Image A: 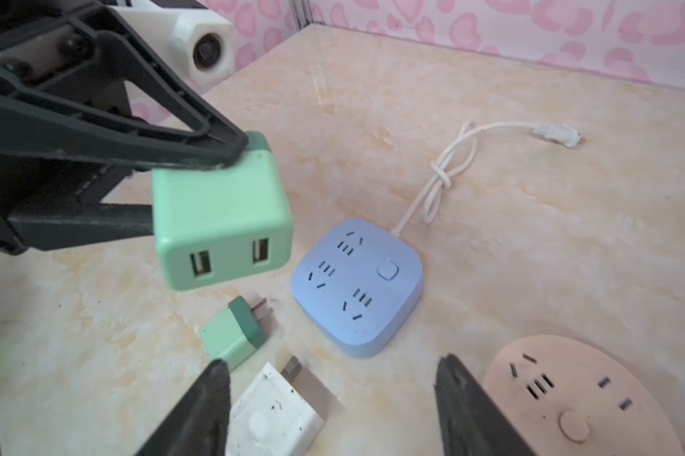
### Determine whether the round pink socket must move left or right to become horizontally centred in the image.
left

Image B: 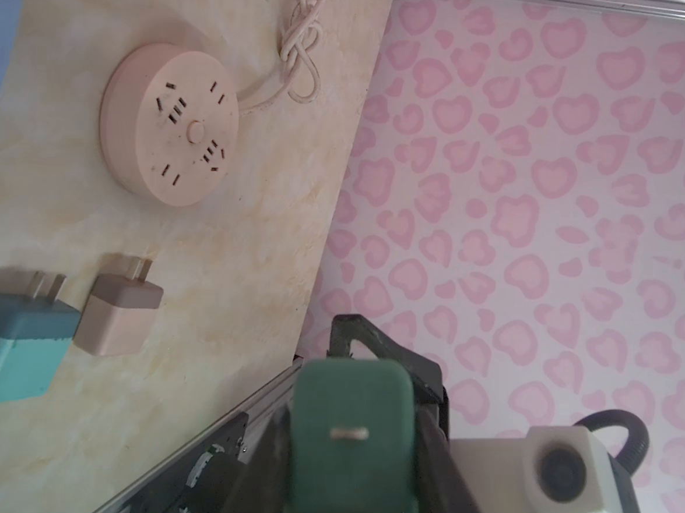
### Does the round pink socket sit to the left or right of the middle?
left

